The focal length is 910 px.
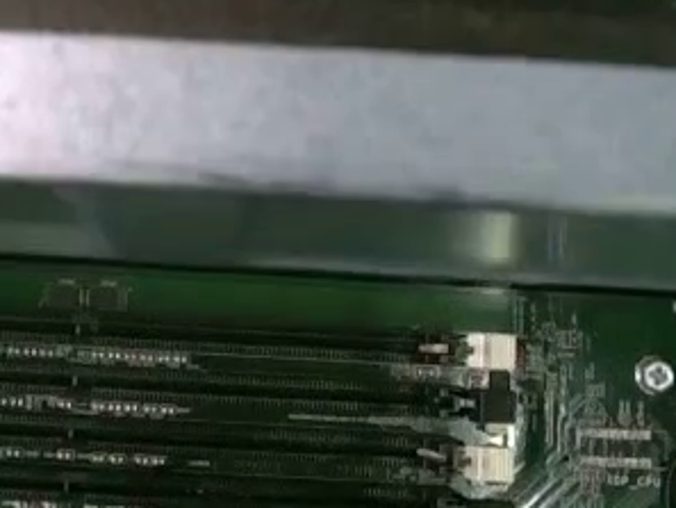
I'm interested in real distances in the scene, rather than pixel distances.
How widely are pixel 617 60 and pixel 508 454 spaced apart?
0.469ft

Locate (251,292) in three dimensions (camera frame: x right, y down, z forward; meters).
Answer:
(-0.018, 0.008, 0.185)

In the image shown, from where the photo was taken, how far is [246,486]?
0.181m

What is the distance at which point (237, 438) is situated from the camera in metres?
0.182

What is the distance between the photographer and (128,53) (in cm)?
3.7

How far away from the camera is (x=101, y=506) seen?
0.176 m

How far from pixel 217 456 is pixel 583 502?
7.5 cm

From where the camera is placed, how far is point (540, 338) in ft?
0.647

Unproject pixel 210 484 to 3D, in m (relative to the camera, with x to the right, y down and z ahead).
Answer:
(-0.025, 0.046, 0.180)

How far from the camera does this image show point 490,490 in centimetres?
17.7

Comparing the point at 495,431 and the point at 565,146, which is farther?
the point at 495,431

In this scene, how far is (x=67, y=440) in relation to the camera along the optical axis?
6.94 inches

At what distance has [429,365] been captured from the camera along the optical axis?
18.8 centimetres

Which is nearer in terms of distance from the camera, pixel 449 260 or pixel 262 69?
pixel 262 69

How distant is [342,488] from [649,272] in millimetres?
72

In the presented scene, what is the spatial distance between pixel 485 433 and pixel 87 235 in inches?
3.30

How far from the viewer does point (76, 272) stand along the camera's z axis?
179 millimetres

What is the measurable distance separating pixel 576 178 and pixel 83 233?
14.2 centimetres

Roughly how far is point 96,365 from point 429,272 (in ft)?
0.227

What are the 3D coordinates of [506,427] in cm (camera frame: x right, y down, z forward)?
(3.1, 3.2, 17.8)

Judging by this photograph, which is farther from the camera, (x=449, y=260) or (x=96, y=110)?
(x=449, y=260)
